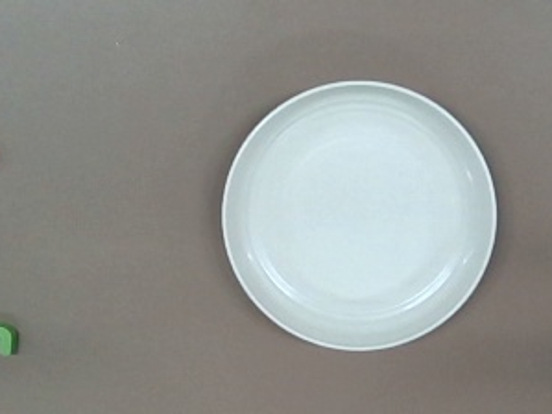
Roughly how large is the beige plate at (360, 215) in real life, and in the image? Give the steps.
Physical size ≈ 20.0 cm
Edges: (220, 217), (497, 217)
Apparent size = 497 - 220 = 277 px
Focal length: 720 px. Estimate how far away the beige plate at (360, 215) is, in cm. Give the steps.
Depth = focal length × physical size / apparent size = 720 × 20.0 / 277 = 52.0 cm
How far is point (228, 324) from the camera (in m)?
0.562
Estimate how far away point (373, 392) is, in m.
0.580
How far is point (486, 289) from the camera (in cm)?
55.7
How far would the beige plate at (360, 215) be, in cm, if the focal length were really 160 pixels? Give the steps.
Depth = focal length × physical size / apparent size = 160 × 20.0 / 277 = 11.6 cm
